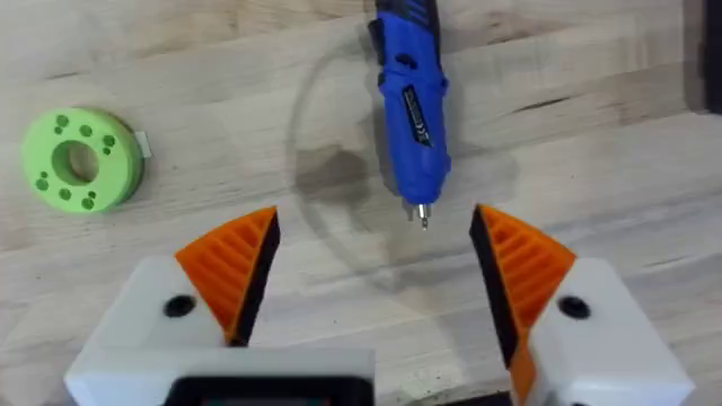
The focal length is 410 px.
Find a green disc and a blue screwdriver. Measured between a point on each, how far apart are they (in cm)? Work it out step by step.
Green disc: at (76, 137), depth ~ 33.3 cm
Blue screwdriver: at (404, 28), depth ~ 31.0 cm
Difference across the image ~ 27.4 cm
Depth difference = 33.3 - 31.0 = 2.3 cm
Total distance = sqrt(difference across the image**2 + depth difference**2) = sqrt(27.4**2 + 2.3**2) = 27.5 cm
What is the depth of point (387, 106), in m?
0.326
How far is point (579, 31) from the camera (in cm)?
35.1
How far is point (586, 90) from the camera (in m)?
0.361
